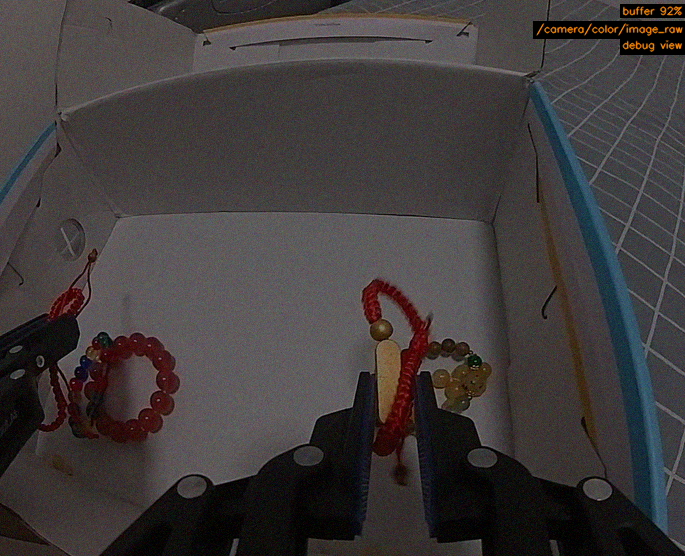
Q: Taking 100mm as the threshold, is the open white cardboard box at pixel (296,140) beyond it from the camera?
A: Yes
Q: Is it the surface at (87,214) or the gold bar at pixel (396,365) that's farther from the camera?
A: surface at (87,214)
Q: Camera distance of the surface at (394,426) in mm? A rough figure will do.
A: 108
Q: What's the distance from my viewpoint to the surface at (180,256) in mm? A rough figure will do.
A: 268
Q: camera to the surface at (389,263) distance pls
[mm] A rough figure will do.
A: 244
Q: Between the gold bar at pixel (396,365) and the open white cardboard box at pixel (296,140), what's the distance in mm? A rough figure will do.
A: 165
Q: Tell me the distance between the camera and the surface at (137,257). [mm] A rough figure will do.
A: 274
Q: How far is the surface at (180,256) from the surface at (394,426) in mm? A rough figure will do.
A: 222
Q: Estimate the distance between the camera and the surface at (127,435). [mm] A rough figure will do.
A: 185
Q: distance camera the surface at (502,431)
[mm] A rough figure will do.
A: 175
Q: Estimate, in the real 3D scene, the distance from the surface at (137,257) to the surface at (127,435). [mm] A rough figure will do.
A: 145
